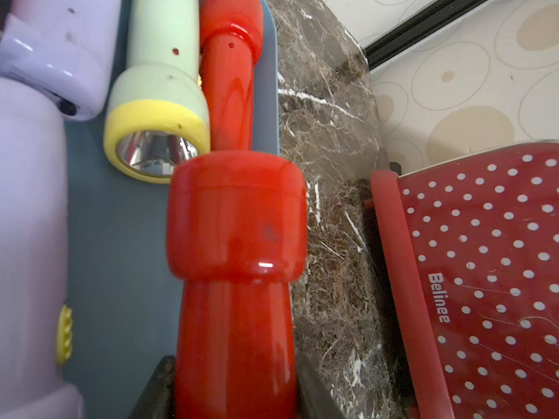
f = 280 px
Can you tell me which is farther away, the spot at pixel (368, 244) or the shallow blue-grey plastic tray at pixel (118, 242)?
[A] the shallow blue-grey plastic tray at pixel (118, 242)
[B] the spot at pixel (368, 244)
[B] the spot at pixel (368, 244)
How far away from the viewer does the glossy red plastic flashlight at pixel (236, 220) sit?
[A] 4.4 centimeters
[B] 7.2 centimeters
[B] 7.2 centimeters
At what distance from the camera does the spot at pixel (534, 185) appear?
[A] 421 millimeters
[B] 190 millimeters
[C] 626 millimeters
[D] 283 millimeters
[D] 283 millimeters
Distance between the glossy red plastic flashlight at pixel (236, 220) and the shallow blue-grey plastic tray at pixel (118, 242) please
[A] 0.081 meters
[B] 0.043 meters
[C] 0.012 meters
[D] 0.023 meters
[A] 0.081 meters
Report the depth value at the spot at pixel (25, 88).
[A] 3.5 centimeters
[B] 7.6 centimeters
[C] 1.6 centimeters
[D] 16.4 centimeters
[B] 7.6 centimeters
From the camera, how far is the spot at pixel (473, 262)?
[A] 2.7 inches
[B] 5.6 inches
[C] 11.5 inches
[C] 11.5 inches
